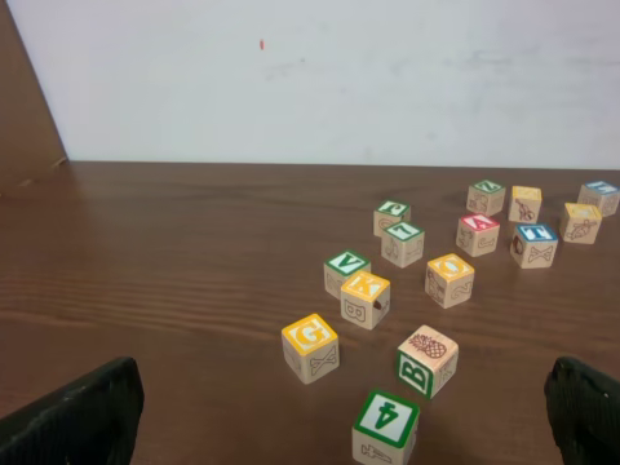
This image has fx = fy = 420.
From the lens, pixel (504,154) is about 57 cm away.
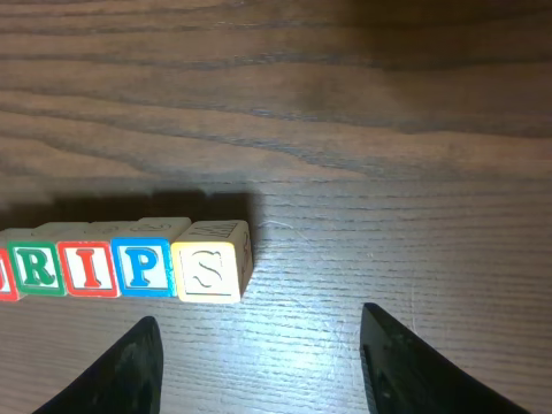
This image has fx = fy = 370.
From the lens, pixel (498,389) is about 19 cm away.
